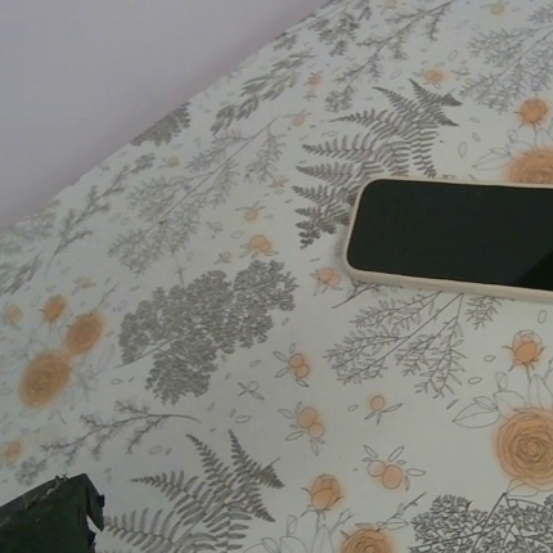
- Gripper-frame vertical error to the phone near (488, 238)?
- The gripper should go 1.3 inches down.
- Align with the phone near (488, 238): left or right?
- Confirmed: right.
